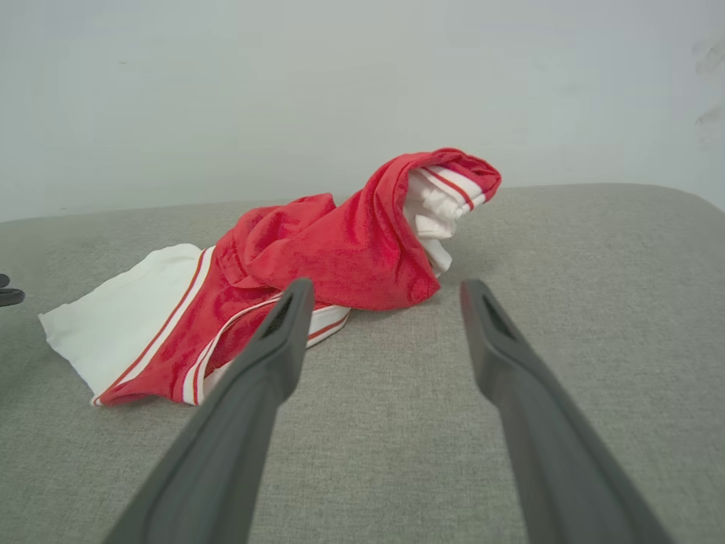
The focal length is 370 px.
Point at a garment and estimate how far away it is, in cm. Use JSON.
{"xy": [149, 337], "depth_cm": 27.4}
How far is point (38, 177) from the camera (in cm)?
65.8
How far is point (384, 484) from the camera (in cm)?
19.2
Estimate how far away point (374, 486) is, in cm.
19.2
